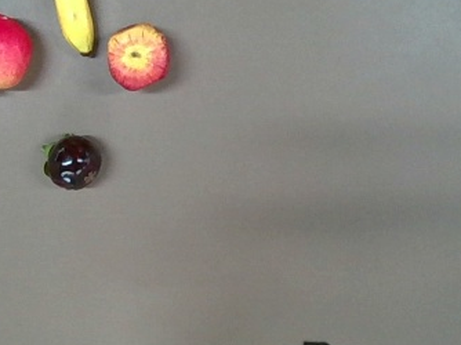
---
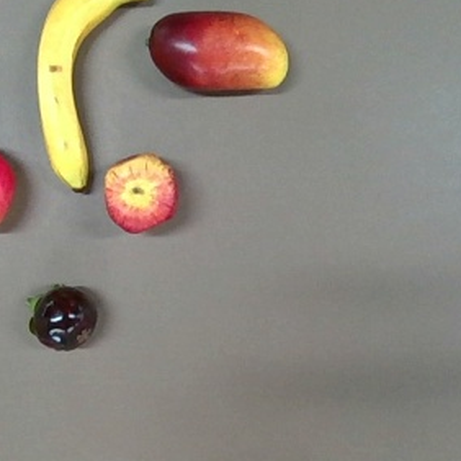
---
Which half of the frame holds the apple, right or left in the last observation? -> left
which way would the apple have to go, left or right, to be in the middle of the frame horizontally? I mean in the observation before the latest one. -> right
